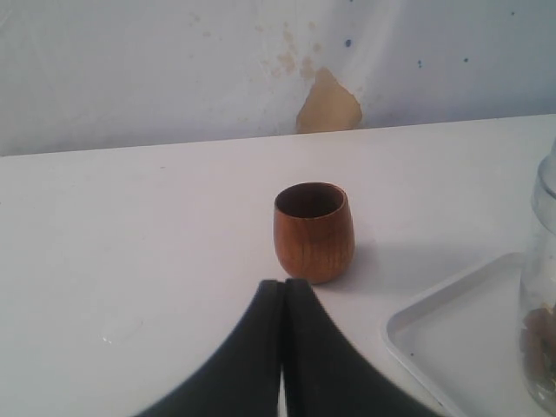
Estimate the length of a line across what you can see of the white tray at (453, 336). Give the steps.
Actual size: about 9.3 cm
Opposite edges: (394, 356), (514, 337)
Apparent size = sqrt((514 - 394)^2 + (356 - 337)^2) = 121 px
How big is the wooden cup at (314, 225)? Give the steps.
Actual size: about 9.4 cm
Opposite edges: (314, 182), (314, 282)
Apparent size = 282 - 182 = 100 px
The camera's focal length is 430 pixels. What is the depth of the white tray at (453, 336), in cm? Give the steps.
Depth = focal length * actual size / apparent size = 430 * 9.3 / 121 = 33.0 cm
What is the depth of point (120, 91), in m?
0.731
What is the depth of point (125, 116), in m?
0.756
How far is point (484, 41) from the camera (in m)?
0.632
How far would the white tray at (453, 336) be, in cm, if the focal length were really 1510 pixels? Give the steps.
Depth = focal length * actual size / apparent size = 1510 * 9.3 / 121 = 116.1 cm
